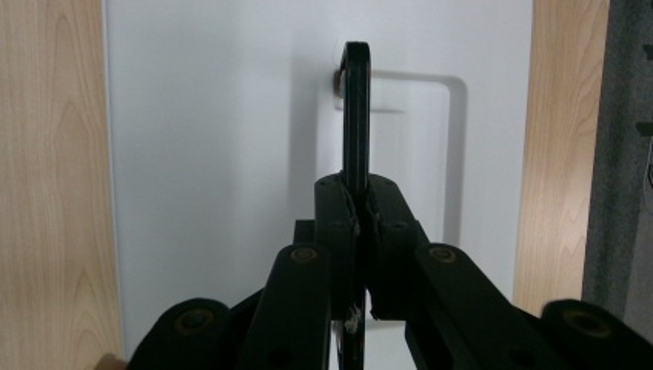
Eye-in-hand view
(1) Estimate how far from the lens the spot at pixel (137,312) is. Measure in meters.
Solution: 0.264
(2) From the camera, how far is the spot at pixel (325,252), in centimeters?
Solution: 7.4
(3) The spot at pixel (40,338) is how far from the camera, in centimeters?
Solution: 25.2
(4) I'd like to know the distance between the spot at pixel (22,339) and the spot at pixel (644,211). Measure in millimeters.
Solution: 1628
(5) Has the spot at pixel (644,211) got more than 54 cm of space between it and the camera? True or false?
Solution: True
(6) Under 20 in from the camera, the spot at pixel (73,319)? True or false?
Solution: True
